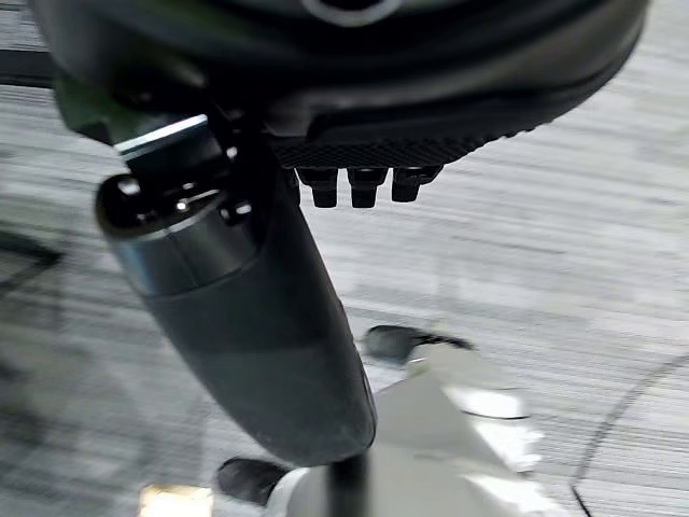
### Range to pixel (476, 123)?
0.060 meters from the camera.

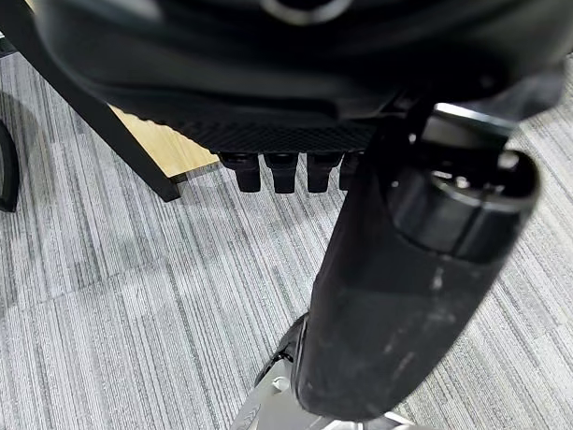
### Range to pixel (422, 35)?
0.042 meters from the camera.

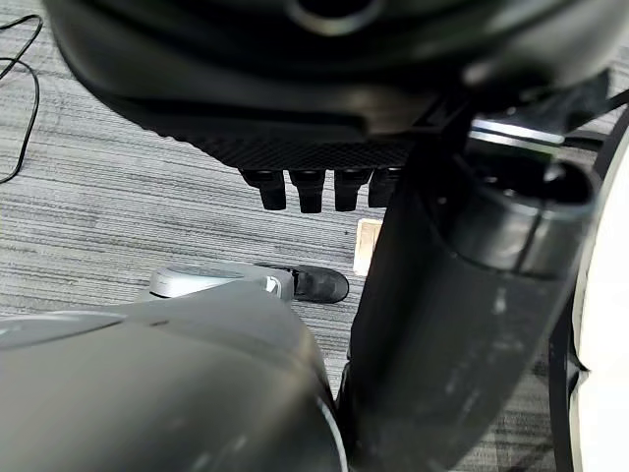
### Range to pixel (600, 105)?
0.048 meters from the camera.

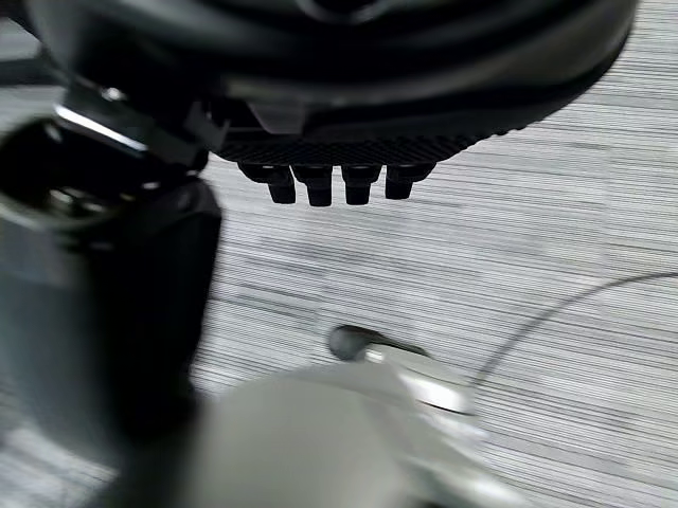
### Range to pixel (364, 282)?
0.612 meters from the camera.

